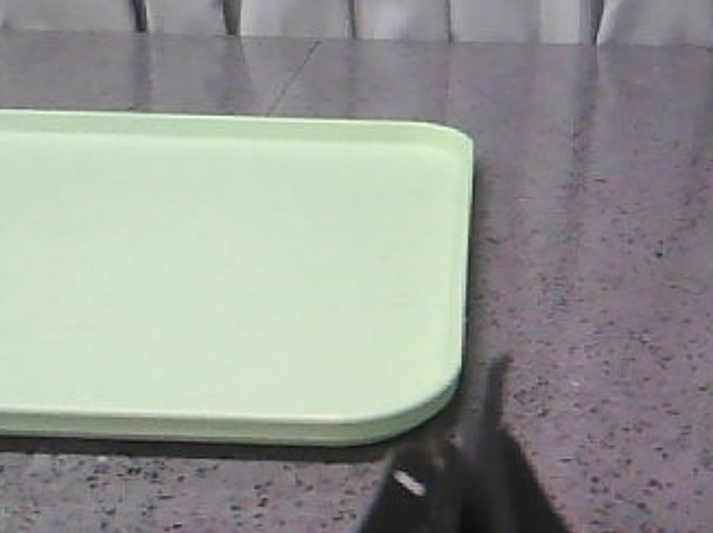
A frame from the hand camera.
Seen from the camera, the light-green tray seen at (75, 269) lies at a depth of 39.6 cm.
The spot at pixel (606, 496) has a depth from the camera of 27.2 cm.
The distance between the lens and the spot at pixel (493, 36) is 73.8 cm.
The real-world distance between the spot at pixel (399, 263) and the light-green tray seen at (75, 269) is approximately 11.6 cm.
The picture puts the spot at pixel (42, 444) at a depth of 30.2 cm.
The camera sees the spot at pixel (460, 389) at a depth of 32.0 cm.
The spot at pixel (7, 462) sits 29.5 cm from the camera.
